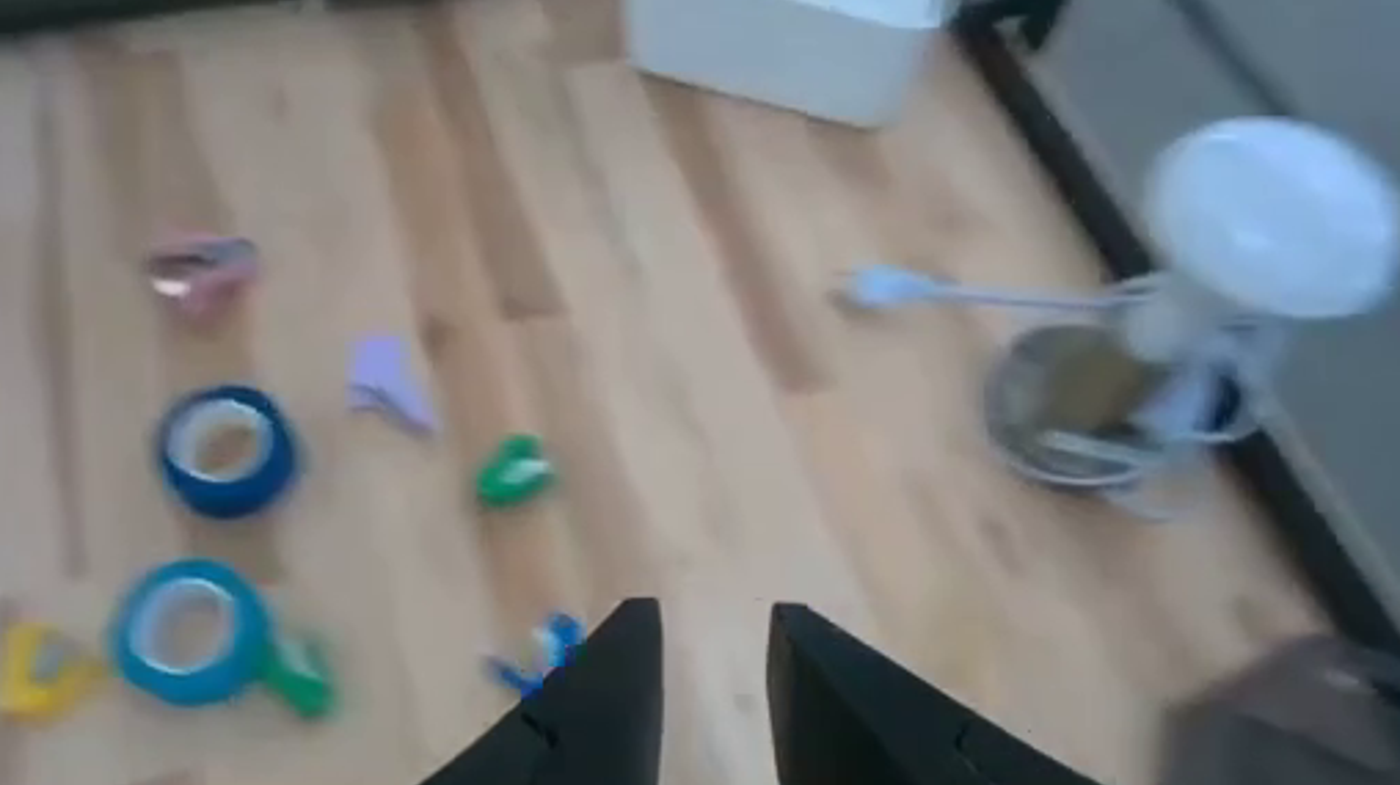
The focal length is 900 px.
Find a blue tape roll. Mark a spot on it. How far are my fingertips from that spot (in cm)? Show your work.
Where the fingertips would meet: pixel (720, 636), depth ≈ 10.9 cm
Blue tape roll: pixel (186, 585), depth ≈ 39.7 cm
Ahead = object depth − fingertip depth = 39.7 − 10.9 = 28.8 cm
Right of the fingertips ≈ -20.8 cm
Down from the fingertips ≈ 2.7 cm
Total distance = √(ahead² + right² + down²) = √(28.8² + (-20.8)² + 2.7²) = 35.6 cm
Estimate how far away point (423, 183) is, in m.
0.54
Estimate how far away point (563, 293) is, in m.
0.51
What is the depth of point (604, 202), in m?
0.54
